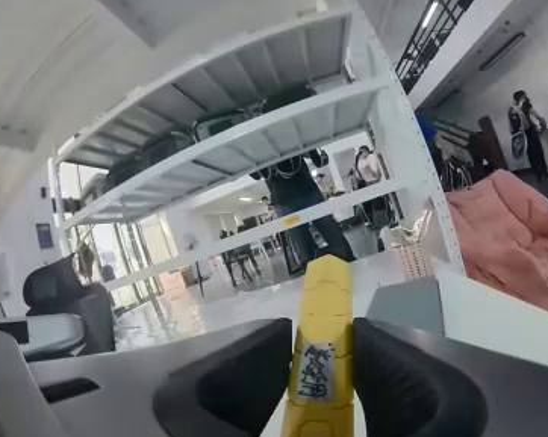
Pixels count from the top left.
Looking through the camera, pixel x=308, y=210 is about 3.0 feet away.
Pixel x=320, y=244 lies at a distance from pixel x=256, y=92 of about 4.1 feet.
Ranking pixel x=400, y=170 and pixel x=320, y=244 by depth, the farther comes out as pixel x=320, y=244.
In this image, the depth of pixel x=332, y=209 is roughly 2.9 feet.
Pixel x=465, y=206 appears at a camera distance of 3.6 feet.
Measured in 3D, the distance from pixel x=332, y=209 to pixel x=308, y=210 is 0.3 feet.
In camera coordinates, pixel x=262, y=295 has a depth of 5.0 feet.
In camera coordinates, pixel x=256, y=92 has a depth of 4.8 feet.
